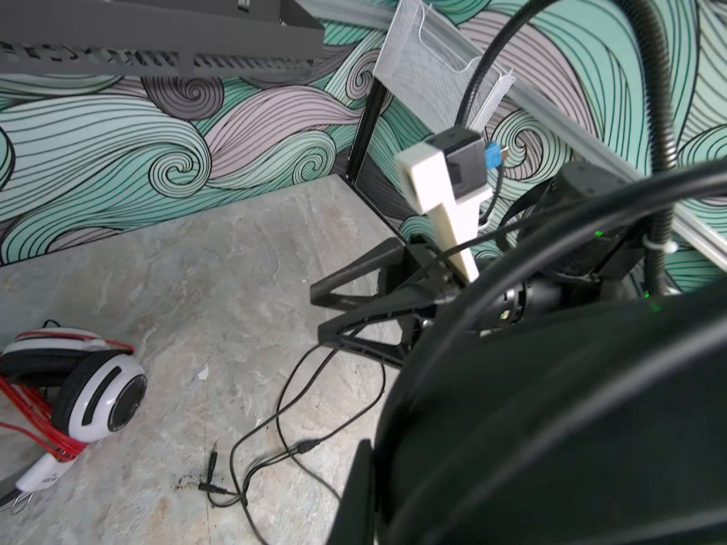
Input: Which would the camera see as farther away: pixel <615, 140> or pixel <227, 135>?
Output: pixel <227, 135>
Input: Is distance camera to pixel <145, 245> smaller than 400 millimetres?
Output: no
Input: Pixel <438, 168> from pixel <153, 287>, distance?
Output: 565 millimetres
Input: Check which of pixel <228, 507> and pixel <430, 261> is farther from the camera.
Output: pixel <228, 507>
